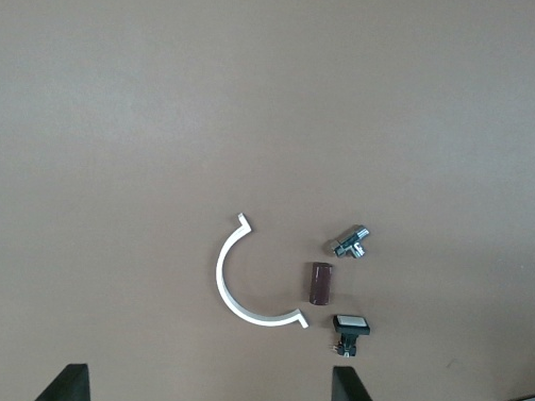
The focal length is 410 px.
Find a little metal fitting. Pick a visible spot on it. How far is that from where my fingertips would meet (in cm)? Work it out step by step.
Where the fingertips would meet: at (210, 389), depth ≈ 16.4 cm
Little metal fitting: at (347, 245), depth ≈ 61.1 cm
Ahead = object depth − fingertip depth = 61.1 − 16.4 = 44.7 cm
Right of the fingertips ≈ 17.5 cm
Down from the fingertips ≈ -4.5 cm
Straight-line distance = √(ahead² + right² + down²) = √(44.7² + 17.5² + (-4.5)²) = 48.2 cm
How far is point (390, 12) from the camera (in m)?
0.573
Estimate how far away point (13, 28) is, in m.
0.591
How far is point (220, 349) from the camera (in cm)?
66.2
